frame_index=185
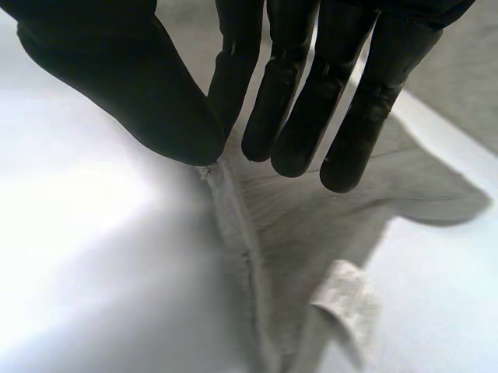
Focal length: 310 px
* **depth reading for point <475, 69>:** 544 millimeters
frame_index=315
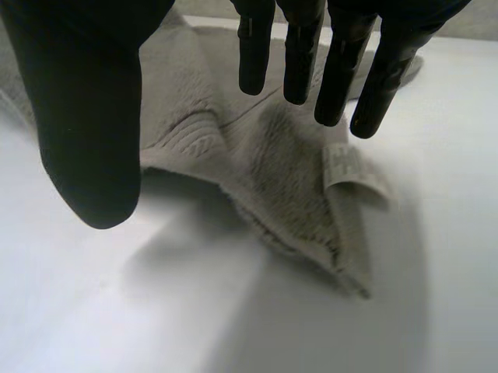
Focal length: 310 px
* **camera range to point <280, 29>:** 623 millimeters
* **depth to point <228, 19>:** 722 millimeters
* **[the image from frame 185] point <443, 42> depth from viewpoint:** 566 millimeters
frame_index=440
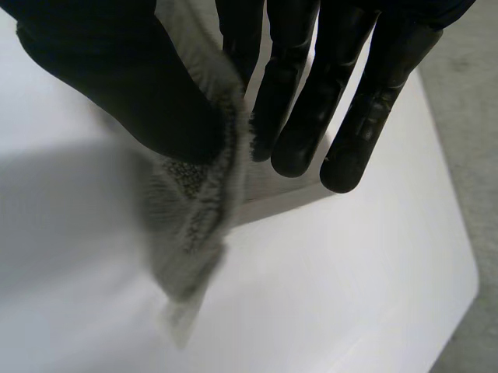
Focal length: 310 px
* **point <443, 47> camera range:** 598 millimeters
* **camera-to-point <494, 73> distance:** 550 millimeters
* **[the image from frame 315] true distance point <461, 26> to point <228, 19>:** 473 millimeters
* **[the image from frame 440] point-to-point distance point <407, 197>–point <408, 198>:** 3 millimeters
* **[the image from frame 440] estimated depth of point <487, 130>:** 576 millimeters
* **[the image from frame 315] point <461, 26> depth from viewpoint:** 540 millimeters
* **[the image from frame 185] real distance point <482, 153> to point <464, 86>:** 131 millimeters
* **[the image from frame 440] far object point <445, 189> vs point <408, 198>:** point <445, 189>
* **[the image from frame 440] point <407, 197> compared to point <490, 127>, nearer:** point <407, 197>
